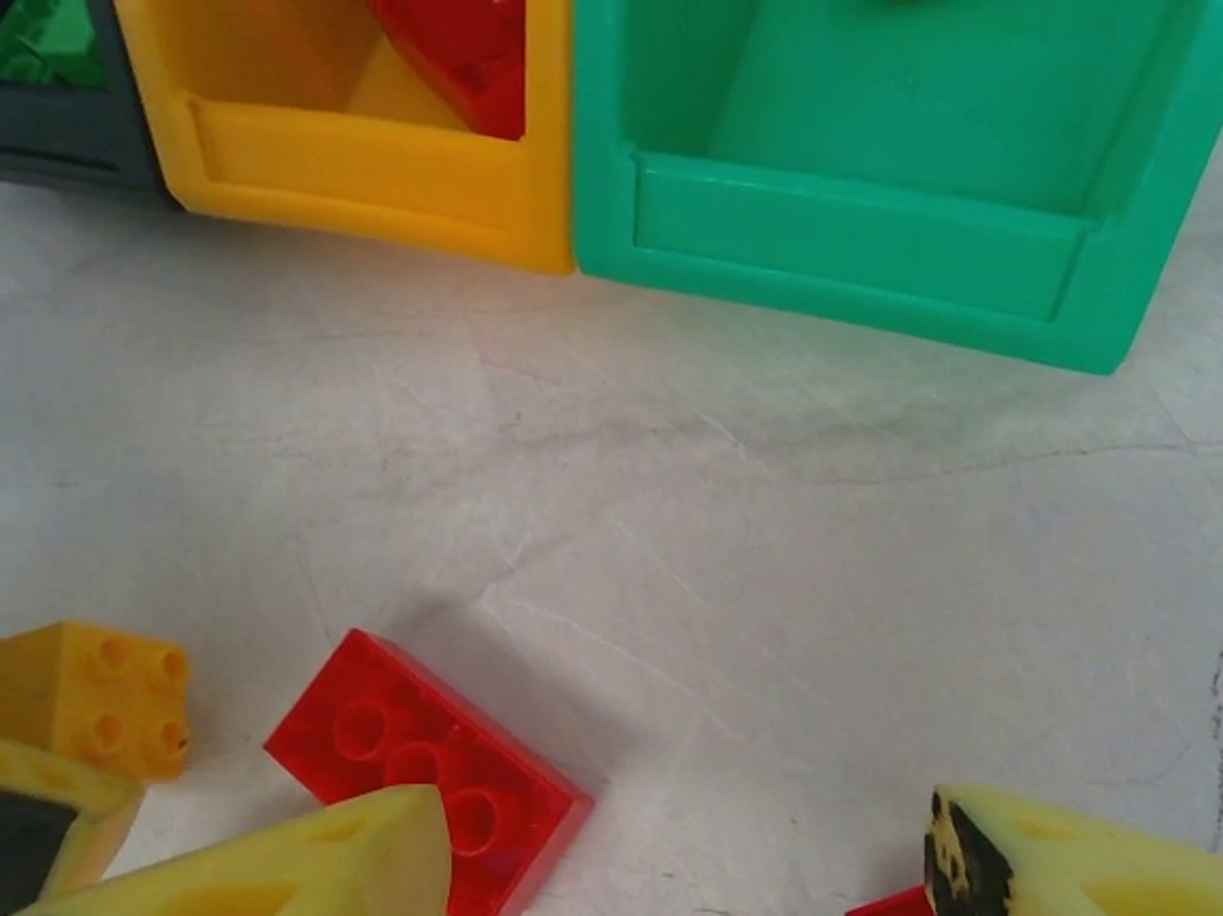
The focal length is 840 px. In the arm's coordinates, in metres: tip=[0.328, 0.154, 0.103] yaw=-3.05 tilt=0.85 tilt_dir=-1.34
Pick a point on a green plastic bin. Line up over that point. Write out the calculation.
Green plastic bin: pixel (964, 171)
Where the gripper would land: (755, 835)
Error right in the picture ≈ 0.063 m
Error up in the picture ≈ 0.160 m
Picture right, in the arm's axes = (cos(yaw), sin(yaw)) = (cos(-3.05), sin(-3.05)) = (-0.996, -0.091)
Picture up, in the arm's axes = (-sin(yaw), cos(yaw)) = (0.091, -0.996)
Move = error right × picture right + error up × picture up = 0.063 × (-0.996, -0.091) + 0.160 × (0.091, -0.996) = (-0.048, -0.165) m
Goal = tip + move = (0.328, 0.154) + (-0.048, -0.165) = (0.280, -0.011) m
Distance to move = √((-0.048)² + (-0.165)²) = 0.172 m
Lined up already (within 0.02 m)? 0.172 ≥ 0.02, so no
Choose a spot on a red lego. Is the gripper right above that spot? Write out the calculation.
Red lego: pixel (376, 723)
Where the gripper would land: (755, 835)
Error right in the picture ≈ -0.079 m
Error up in the picture ≈ 0.023 m
Picture right, in the arm's axes = (cos(yaw), sin(yaw)) = (cos(-3.05), sin(-3.05)) = (-0.996, -0.091)
Picture up, in the arm's axes = (-sin(yaw), cos(yaw)) = (0.091, -0.996)
Move = error right × picture right + error up × picture up = -0.079 × (-0.996, -0.091) + 0.023 × (0.091, -0.996) = (0.081, -0.016) m
Goal = tip + move = (0.328, 0.154) + (0.081, -0.016) = (0.409, 0.138) m
Distance to move = √(0.081² + (-0.016)²) = 0.083 m
Lined up (within 0.02 m)? 0.083 ≥ 0.02, so no
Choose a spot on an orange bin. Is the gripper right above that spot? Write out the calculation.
Orange bin: pixel (290, 118)
Where the gripper would land: (755, 835)
Error right in the picture ≈ -0.103 m
Error up in the picture ≈ 0.167 m
Picture right, in the arm's axes = (cos(yaw), sin(yaw)) = (cos(-3.05), sin(-3.05)) = (-0.996, -0.091)
Picture up, in the arm's axes = (-sin(yaw), cos(yaw)) = (0.091, -0.996)
Move = error right × picture right + error up × picture up = -0.103 × (-0.996, -0.091) + 0.167 × (0.091, -0.996) = (0.118, -0.157) m
Goal = tip + move = (0.328, 0.154) + (0.118, -0.157) = (0.446, -0.003) m
Distance to move = √(0.118² + (-0.157)²) = 0.196 m
Lined up (within 0.02 m)? 0.196 ≥ 0.02, so no
